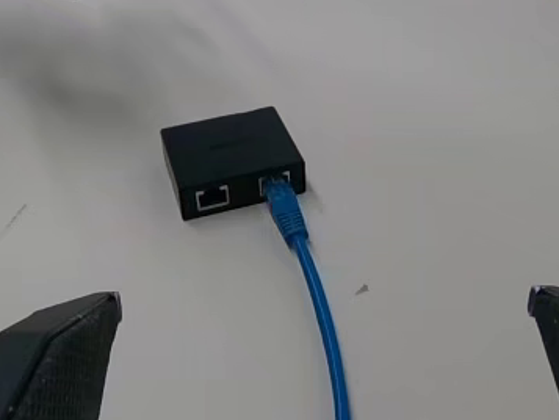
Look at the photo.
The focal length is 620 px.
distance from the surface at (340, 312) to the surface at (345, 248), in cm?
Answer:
3.3
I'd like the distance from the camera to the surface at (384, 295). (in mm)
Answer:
229
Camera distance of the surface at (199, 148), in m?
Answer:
0.272
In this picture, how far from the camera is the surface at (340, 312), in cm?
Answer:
22.4
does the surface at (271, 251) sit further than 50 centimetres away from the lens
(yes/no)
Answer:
No
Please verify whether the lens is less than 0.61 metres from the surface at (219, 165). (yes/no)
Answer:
Yes
